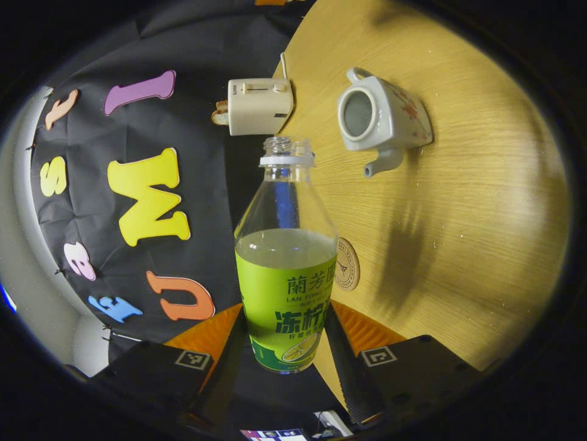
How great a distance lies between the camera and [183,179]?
55.0 centimetres

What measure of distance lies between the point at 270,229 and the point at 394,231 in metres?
0.149

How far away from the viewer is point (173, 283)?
622mm

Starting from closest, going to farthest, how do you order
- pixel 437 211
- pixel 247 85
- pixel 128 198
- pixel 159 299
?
pixel 437 211 → pixel 247 85 → pixel 128 198 → pixel 159 299

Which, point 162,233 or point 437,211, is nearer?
point 437,211

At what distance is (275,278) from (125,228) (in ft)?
2.479

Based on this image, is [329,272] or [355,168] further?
[355,168]

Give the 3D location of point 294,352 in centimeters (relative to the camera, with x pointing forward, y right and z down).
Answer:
(10.5, 0.2, 10.2)

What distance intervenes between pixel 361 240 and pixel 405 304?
111mm

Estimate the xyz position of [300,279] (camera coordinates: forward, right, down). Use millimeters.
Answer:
(89, 4, 32)

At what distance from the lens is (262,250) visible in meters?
0.090

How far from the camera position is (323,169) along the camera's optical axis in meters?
0.321

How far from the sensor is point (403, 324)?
0.534 feet

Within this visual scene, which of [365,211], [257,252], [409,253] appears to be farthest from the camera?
[365,211]

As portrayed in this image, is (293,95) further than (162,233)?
No

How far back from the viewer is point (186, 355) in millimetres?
58

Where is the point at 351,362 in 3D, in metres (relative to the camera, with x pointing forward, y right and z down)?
(0.065, 0.028, 0.074)

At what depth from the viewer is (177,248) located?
0.608 meters

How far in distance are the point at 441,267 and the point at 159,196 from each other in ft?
2.359

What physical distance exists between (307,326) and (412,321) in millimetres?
136

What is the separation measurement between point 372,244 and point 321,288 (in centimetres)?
15.1

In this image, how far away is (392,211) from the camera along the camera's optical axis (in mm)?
185

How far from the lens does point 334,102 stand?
0.245m
